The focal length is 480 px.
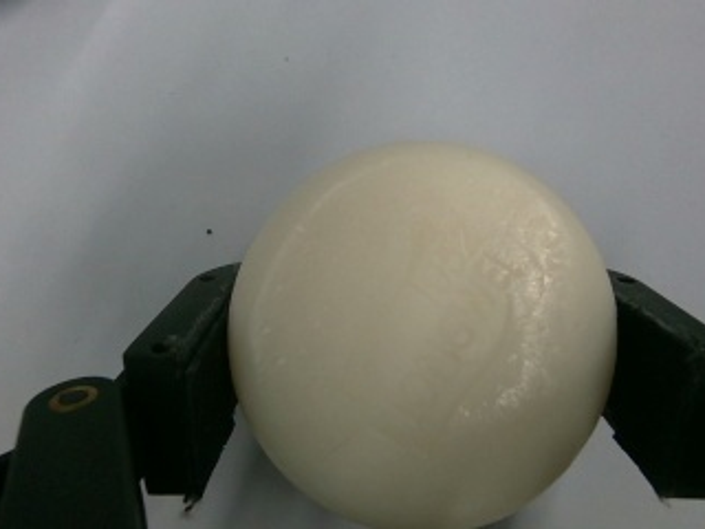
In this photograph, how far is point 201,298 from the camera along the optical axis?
8.1cm

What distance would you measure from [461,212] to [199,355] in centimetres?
4.5

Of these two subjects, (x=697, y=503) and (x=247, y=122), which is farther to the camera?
(x=247, y=122)

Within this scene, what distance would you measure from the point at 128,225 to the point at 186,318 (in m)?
0.051

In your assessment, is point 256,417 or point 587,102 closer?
point 256,417

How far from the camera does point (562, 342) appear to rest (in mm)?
71

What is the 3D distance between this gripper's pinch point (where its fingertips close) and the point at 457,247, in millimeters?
42

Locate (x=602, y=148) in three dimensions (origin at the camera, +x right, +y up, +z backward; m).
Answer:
(0.062, 0.029, -0.116)

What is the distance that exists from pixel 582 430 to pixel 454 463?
0.021m

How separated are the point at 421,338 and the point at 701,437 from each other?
4.2 centimetres

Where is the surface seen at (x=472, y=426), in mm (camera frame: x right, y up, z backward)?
(17, -23, -69)

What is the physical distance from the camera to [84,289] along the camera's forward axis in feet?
0.373

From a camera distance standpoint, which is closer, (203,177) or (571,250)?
(571,250)

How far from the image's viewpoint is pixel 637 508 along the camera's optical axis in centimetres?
10.6

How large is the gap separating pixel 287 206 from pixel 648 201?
0.090 metres

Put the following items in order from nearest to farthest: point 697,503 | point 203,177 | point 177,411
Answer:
1. point 177,411
2. point 697,503
3. point 203,177

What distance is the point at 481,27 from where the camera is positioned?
120mm

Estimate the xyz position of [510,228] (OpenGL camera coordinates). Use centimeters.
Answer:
(2.5, 0.6, -7.4)

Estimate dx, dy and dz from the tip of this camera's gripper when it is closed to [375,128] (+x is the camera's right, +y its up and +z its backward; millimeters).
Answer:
(-8, 41, -5)

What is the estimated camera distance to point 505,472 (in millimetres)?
69

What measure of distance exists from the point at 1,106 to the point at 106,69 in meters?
0.027

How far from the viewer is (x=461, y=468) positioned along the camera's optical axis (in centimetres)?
6.9

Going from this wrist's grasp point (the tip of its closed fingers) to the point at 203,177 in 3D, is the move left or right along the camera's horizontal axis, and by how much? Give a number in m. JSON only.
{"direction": "left", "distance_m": 0.049}

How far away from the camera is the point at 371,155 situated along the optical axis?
8.0cm

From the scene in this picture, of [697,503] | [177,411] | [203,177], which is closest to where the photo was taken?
[177,411]

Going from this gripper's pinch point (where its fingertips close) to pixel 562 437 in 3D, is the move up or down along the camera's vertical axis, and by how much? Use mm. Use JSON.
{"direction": "down", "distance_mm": 18}

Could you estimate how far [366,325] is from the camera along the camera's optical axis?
0.071 metres
